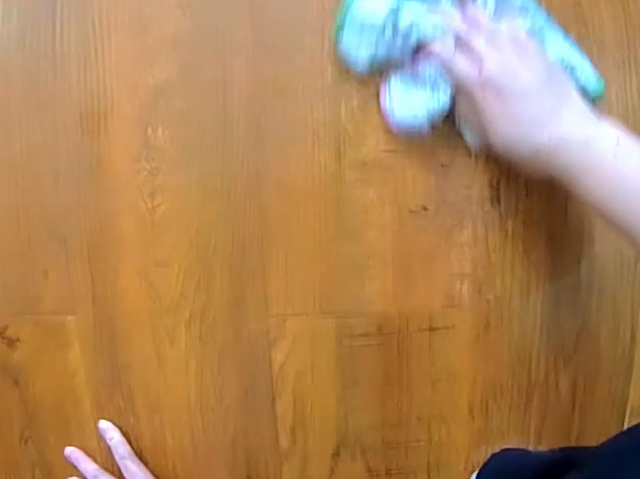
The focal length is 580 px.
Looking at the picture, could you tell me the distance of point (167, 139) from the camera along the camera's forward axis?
1.451ft

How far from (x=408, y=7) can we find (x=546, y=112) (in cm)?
12.7

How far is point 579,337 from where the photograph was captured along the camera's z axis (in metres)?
0.483

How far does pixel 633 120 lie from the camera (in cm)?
45.0

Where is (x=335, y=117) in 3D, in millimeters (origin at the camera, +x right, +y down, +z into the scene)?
(12, -94, 442)

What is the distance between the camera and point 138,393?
0.479 metres

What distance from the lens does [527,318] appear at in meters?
0.477

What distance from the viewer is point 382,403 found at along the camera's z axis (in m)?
0.485

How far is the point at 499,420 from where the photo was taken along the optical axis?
0.495m

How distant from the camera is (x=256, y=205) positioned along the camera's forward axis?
17.86 inches

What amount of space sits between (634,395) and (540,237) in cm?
20.2

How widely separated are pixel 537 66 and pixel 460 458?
35.0 centimetres

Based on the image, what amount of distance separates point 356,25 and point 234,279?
219 mm

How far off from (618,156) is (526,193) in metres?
0.119

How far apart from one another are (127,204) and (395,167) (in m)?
0.217

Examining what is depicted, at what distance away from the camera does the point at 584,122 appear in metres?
0.363

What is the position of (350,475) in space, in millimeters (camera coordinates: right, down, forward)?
(27, 214, 497)

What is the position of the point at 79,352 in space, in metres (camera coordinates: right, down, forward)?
(-0.211, 0.098, 0.472)
